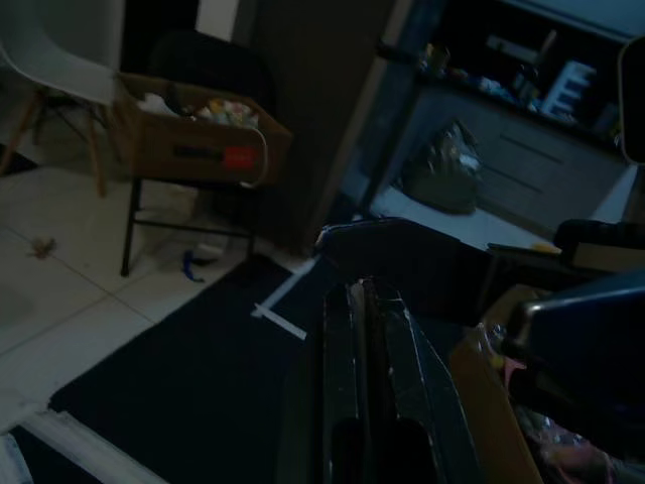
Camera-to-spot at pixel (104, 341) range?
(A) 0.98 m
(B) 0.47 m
(A)

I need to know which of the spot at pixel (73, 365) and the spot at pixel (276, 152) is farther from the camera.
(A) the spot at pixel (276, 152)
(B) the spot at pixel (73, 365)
(A)

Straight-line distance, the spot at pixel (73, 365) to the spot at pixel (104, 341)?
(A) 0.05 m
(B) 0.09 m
(B)

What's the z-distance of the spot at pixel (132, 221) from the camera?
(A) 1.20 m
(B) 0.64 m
(A)

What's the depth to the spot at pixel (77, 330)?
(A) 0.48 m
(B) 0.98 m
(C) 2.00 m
(B)

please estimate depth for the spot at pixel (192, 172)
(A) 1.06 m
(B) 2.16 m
(A)

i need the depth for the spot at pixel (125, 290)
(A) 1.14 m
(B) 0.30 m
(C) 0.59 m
(A)

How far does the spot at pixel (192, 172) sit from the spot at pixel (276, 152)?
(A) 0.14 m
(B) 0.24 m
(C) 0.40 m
(B)

